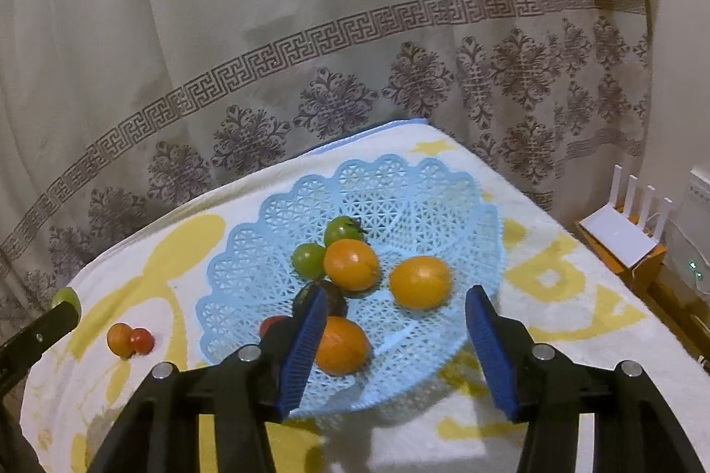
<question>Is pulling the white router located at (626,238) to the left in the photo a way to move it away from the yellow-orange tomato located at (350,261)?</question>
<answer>No</answer>
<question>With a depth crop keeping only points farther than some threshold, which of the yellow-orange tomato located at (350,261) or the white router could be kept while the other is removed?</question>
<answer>The white router</answer>
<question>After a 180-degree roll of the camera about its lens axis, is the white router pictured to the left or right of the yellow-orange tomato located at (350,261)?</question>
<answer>Left</answer>
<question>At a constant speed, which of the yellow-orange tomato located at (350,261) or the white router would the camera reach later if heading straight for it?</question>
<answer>The white router</answer>
